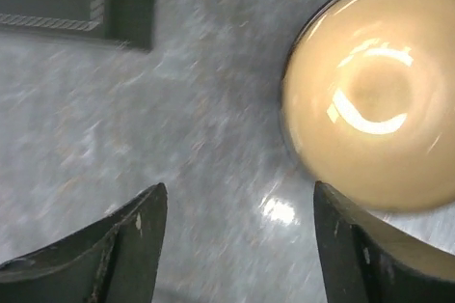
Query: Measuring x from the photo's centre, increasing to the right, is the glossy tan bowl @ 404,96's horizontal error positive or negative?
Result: positive
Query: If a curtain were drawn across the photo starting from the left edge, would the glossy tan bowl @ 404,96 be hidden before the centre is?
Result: no
